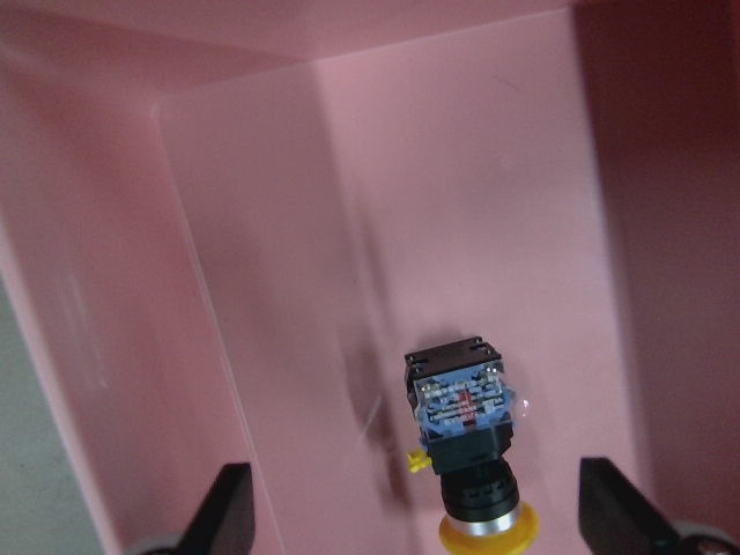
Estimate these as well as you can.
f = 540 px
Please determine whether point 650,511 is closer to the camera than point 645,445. Yes.
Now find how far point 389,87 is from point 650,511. I get 15.0 centimetres.
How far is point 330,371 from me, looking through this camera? About 20.8 centimetres from the camera.
